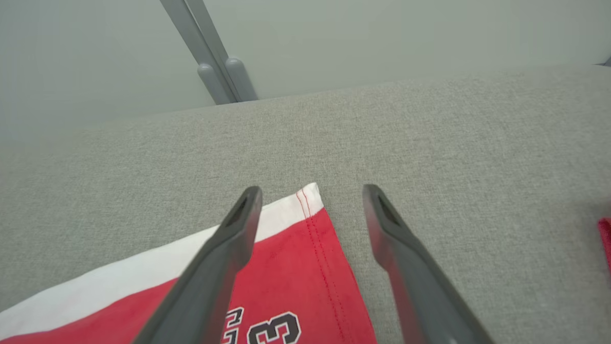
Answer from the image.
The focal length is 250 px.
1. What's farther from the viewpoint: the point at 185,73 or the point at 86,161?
point at 185,73
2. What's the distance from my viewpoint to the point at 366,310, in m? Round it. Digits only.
0.15
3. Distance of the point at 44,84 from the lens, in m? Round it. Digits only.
0.57
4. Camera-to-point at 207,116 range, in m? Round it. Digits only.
0.29
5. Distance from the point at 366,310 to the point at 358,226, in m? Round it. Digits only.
0.06
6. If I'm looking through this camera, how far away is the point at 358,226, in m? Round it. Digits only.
0.19
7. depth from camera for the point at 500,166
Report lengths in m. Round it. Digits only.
0.20
